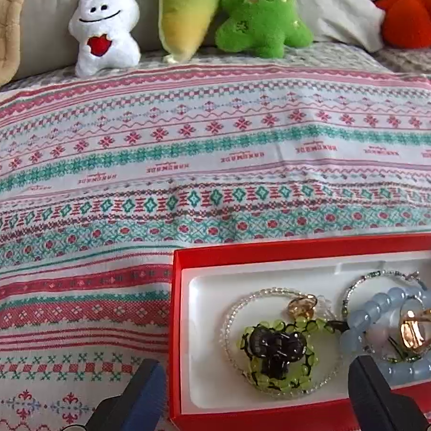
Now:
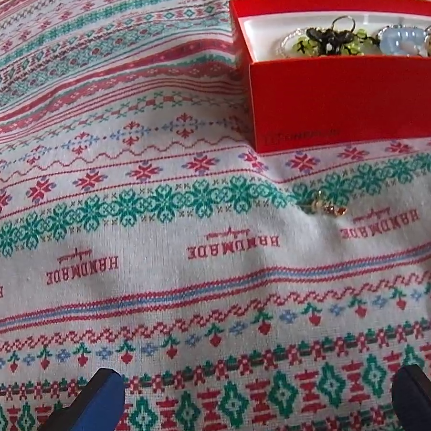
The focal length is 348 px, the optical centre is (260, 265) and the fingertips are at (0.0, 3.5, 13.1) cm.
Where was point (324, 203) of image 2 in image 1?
out of view
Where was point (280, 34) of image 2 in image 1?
[231, 298]
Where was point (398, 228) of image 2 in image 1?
out of view
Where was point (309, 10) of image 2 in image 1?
[271, 260]
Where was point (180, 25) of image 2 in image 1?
[135, 231]
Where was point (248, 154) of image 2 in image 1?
out of view
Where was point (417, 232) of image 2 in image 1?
out of view
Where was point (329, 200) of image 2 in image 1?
out of view
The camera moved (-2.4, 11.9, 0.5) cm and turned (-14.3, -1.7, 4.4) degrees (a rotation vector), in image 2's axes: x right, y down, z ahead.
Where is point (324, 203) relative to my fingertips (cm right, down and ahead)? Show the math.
Same point in image 1: out of view, so can't triangulate
Estimated depth ≈ 16.5 cm
Right of the camera = (x - centre x) × depth / focal length = (324 - 260) × 16.5 / 348 = 3.0 cm
Down from the camera = (y - centre y) × depth / focal length = (203 - 265) × 16.5 / 348 = -2.9 cm
Offset = (right, down, depth) - fingertips = (3.0, -2.9, 16.5) - (0.0, 3.5, 13.1) = (3.0, -6.4, 3.4) cm
If I closed now, would that point be between the fingertips? no
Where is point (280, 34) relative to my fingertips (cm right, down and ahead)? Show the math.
Same point in image 1: (231, 298)
Lens distortion: too large to triangulate
Estimated depth ≈ 18.1 cm
Right of the camera ≈ 1.2 cm
Down from the camera ≈ -14.3 cm
Offset = (right, down, depth) - fingertips = (1.2, -14.3, 18.1) - (0.0, 3.5, 13.1) = (1.2, -17.8, 5.0) cm
If I closed now, would that point be between the fingertips? no
